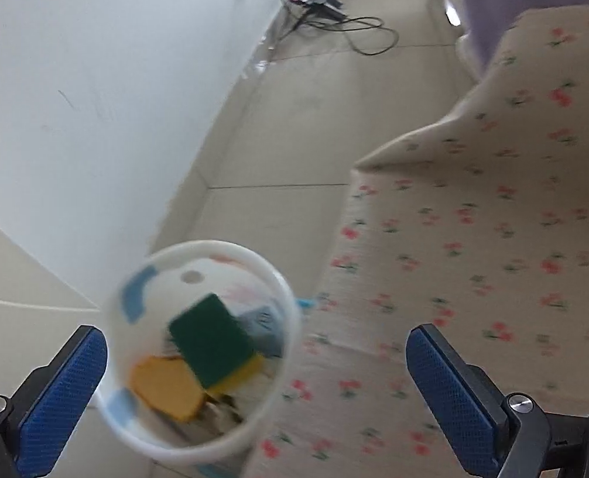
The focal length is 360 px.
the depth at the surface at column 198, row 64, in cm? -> Somewhere near 76.9 cm.
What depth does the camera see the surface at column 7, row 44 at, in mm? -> Estimated at 323 mm.
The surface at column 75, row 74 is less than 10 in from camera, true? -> No.
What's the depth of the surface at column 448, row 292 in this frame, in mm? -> About 216 mm from the camera.
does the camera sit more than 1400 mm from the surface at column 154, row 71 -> No.
